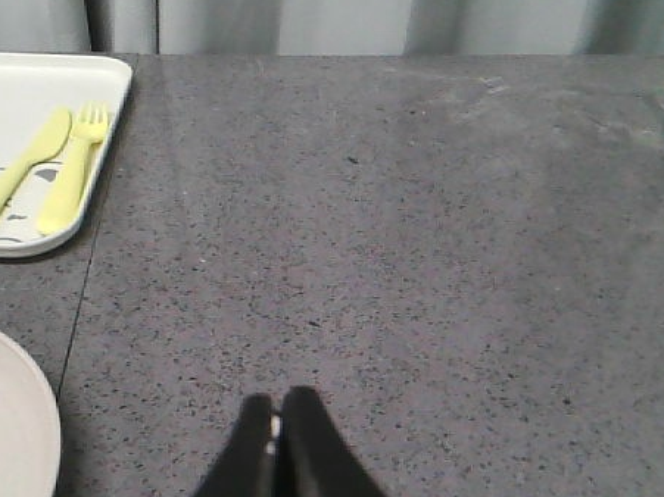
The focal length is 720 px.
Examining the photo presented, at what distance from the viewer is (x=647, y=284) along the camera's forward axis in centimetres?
43.0

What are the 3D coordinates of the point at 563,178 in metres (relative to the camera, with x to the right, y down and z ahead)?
(0.159, -0.048, 0.519)

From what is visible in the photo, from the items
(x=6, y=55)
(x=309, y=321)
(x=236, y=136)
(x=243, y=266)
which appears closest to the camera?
(x=309, y=321)

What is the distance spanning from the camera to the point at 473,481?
0.312 m

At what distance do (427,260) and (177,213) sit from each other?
157 mm

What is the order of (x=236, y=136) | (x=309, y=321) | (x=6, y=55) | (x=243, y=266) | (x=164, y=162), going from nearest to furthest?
(x=309, y=321), (x=243, y=266), (x=164, y=162), (x=236, y=136), (x=6, y=55)

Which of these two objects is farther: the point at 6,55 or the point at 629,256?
the point at 6,55

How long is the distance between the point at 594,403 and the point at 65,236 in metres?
0.290

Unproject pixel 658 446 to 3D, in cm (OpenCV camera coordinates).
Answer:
(14.4, 8.8, 33.6)

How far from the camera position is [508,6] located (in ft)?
2.243

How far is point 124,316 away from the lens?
1.220 ft

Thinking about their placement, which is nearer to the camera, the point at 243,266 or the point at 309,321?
the point at 309,321

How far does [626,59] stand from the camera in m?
0.703

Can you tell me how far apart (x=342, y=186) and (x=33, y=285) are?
0.209m

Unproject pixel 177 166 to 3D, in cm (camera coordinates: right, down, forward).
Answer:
(-10.7, -5.7, 49.5)

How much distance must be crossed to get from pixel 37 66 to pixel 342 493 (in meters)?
0.592

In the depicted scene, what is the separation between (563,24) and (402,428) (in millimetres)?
500

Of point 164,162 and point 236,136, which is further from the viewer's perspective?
point 236,136

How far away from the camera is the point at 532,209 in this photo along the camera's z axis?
0.485 m

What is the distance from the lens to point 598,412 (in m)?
0.349

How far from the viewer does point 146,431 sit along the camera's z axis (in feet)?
1.038

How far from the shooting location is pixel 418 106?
59.6 centimetres

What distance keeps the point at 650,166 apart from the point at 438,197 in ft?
0.546
